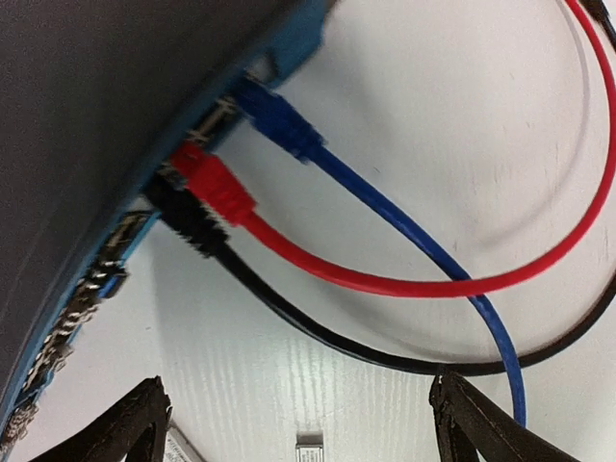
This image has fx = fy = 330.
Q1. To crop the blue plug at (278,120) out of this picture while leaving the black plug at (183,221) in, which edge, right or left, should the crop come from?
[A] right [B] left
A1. A

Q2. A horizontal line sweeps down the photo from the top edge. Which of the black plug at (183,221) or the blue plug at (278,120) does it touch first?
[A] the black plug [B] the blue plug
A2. B

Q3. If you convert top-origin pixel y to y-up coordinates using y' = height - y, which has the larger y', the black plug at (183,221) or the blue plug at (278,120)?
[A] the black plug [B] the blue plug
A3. B

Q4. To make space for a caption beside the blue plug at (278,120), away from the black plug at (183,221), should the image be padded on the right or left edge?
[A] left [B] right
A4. B

